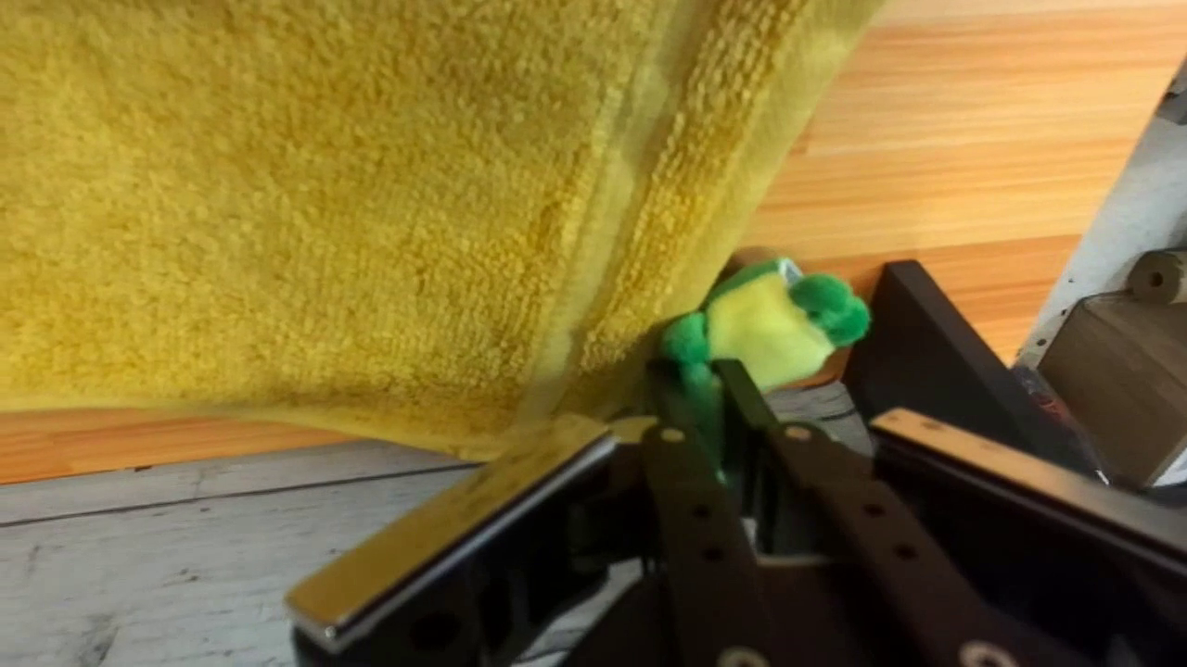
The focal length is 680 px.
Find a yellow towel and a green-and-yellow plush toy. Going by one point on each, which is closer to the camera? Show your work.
Yellow towel: at (373, 209), depth ≈ 13.5 cm
Green-and-yellow plush toy: at (776, 318), depth ≈ 16.1 cm
Depths: 13.5 < 16.1
Closer to the camera: yellow towel
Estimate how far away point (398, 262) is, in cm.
14.4
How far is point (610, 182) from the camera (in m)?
0.140
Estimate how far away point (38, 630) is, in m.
0.153
